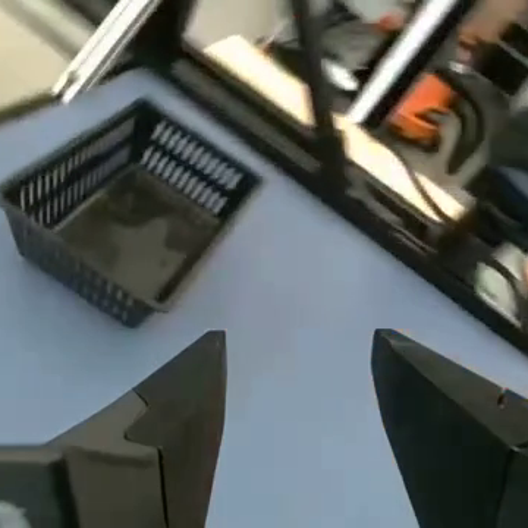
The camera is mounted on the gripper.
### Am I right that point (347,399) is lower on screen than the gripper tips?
Yes

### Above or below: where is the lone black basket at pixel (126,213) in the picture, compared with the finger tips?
Above

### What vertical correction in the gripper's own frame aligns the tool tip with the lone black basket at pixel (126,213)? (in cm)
Down: 3.0 centimeters

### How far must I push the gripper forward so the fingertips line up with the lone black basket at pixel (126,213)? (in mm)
240 millimeters

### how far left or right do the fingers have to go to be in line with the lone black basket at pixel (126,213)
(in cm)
Left: 10.3 centimeters

